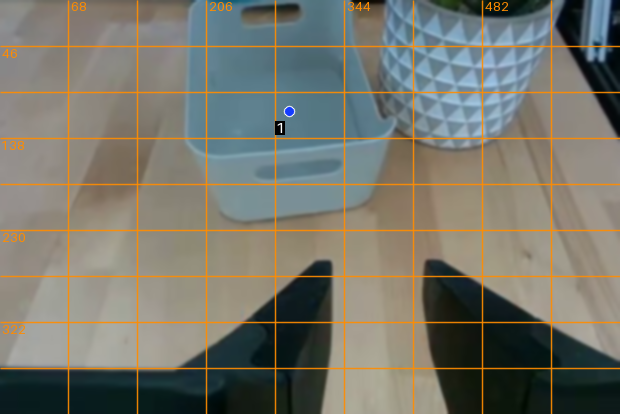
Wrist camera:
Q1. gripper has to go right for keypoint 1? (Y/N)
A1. N.

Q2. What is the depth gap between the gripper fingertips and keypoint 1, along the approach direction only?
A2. Approximately 0.325 m.

